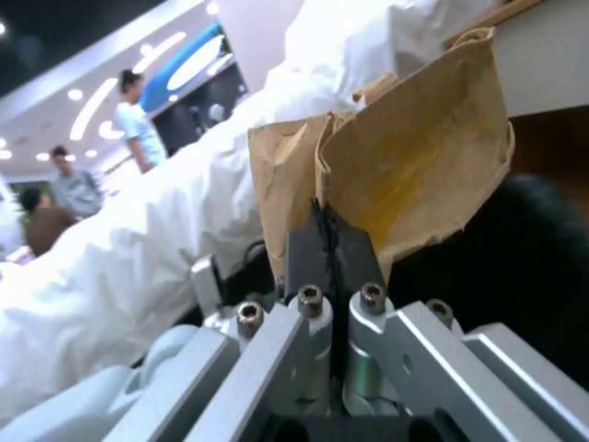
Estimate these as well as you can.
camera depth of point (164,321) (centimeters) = 62.5
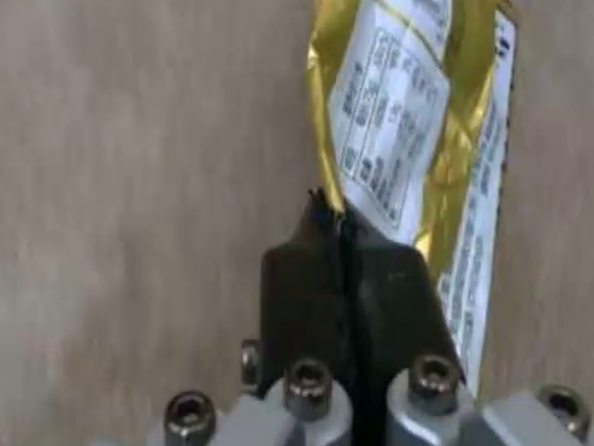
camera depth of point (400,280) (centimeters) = 11.5
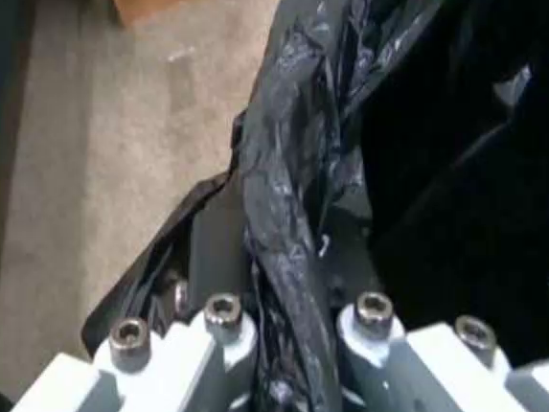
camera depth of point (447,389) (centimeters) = 7.4
